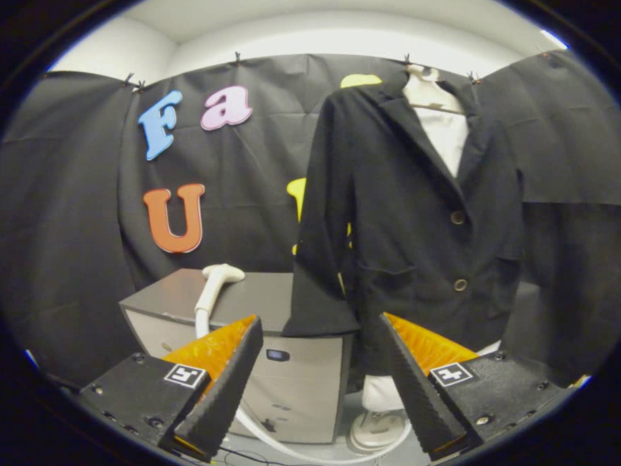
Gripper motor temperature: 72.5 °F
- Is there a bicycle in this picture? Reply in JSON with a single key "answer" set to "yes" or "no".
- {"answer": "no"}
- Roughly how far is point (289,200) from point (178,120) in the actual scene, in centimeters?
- 63.2 centimeters
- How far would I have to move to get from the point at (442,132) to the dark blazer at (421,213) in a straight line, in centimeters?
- 20.2 centimeters
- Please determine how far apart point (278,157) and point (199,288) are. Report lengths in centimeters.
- 55.0 centimeters
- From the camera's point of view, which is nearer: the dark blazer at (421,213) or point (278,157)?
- The dark blazer at (421,213)
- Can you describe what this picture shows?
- A two-fingered gripper points toward a dark blazer hanging in front of black curtains decorated with colourful letters, beside a low grey cabinet with a white steamer head on top.
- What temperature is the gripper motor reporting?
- The gripper motor is reporting 72.5 °F.
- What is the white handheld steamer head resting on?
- the grey cabinet
